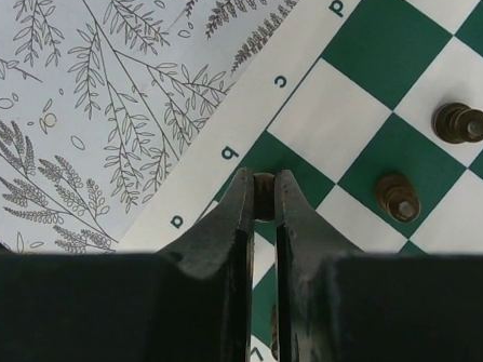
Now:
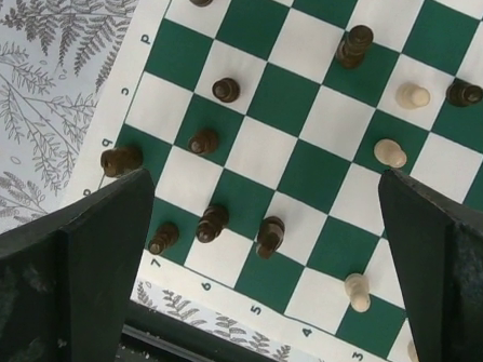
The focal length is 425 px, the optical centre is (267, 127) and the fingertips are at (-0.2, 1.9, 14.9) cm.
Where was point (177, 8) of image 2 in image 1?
out of view
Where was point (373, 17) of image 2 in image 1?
out of view
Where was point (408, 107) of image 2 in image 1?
out of view
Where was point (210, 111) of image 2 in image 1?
[411, 148]
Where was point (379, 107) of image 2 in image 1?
out of view
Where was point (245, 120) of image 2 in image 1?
[465, 176]
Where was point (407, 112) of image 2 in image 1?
out of view
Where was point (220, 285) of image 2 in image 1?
out of view
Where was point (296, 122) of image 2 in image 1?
out of view
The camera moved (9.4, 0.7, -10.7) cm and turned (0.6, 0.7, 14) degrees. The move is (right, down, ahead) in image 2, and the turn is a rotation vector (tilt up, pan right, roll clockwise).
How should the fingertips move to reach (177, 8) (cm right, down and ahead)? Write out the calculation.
Match in image 1: out of view, so can't triangulate
Depth ≈ 27.4 cm
Right of the camera = (x - centre x) * depth / focal length = (177 - 267) * 27.4 / 425 = -5.8 cm
Down from the camera = (y - centre y) * depth / focal length = (8 - 127) * 27.4 / 425 = -7.7 cm
From the fingertips = (right, down, depth) - fingertips = (-5.8, -7.7, 27.4) - (-0.2, 1.9, 14.9) = (-5.6, -9.6, 12.5) cm
Between the fingers? no
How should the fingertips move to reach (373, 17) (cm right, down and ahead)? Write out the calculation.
Match in image 1: out of view, so can't triangulate
Depth ≈ 26.3 cm
Right of the camera = (x - centre x) * depth / focal length = (373 - 267) * 26.3 / 425 = 6.6 cm
Down from the camera = (y - centre y) * depth / focal length = (17 - 127) * 26.3 / 425 = -6.8 cm
From the fingertips = (right, down, depth) - fingertips = (6.6, -6.8, 26.3) - (-0.2, 1.9, 14.9) = (6.8, -8.7, 11.4) cm
Between the fingers? no
